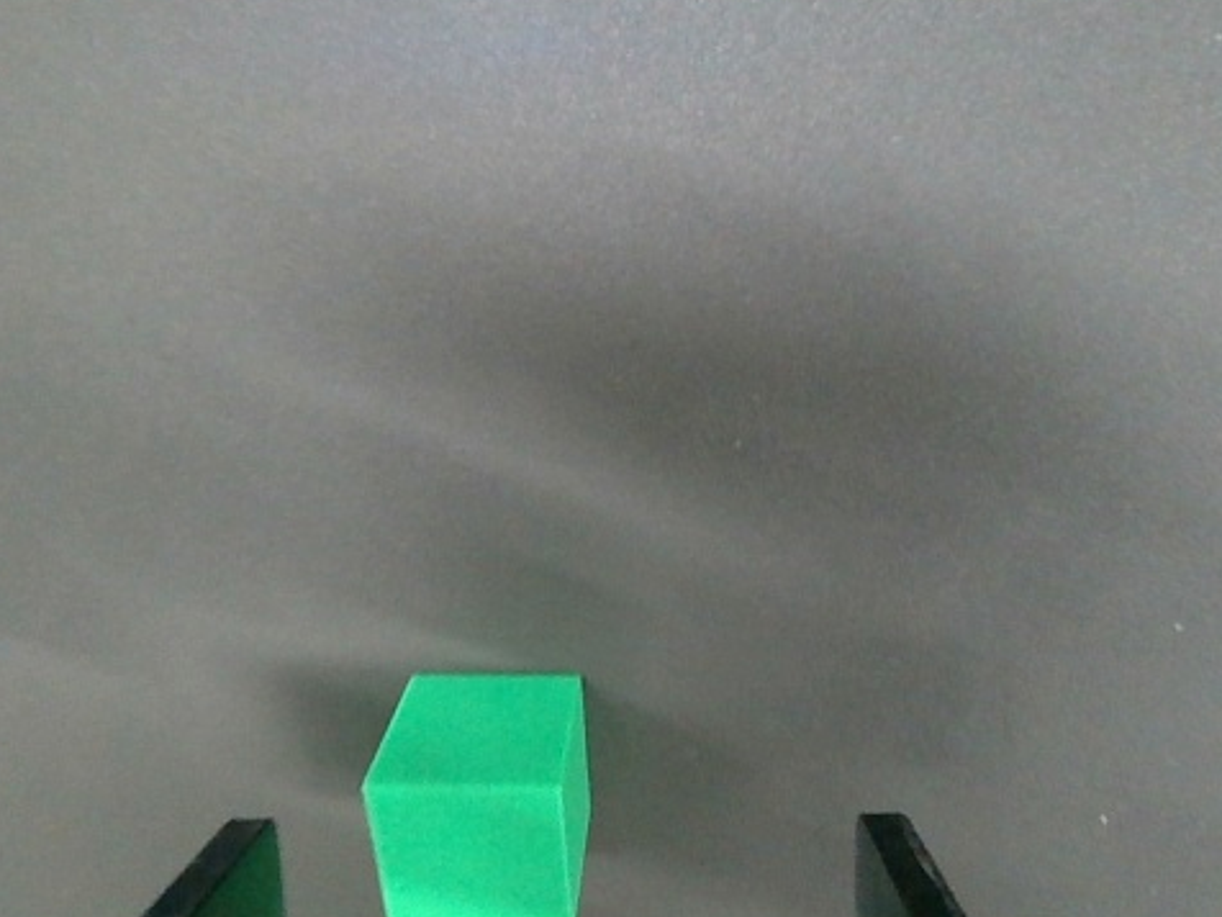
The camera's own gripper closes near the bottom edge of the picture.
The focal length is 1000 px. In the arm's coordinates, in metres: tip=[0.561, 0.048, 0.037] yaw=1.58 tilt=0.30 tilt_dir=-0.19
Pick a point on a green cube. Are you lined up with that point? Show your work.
Green cube: pixel (481, 807)
Going straight down, the gripper lands at: (582, 817)
Offset right in the picture: about -0.017 m
Offset up in the picture: about 0.007 m
Picture right, in the arm's axes = (cos(yaw), sin(yaw)) = (cos(1.58), sin(1.58)) = (-0.009, 1.000)
Picture up, in the arm's axes = (-sin(yaw), cos(yaw)) = (-1.000, -0.009)
Move = offset right * picture right + offset up * picture up = -0.017 * (-0.009, 1.000) + 0.007 * (-1.000, -0.009) = (-0.007, -0.017) m
New position = tip + move = (0.561, 0.048) + (-0.007, -0.017) = (0.554, 0.031) m
Distance to move = sqrt((-0.007)^2 + (-0.017)^2) = 0.018 m
Lined up (within 0.02 m)? 0.018 < 0.02, so yes
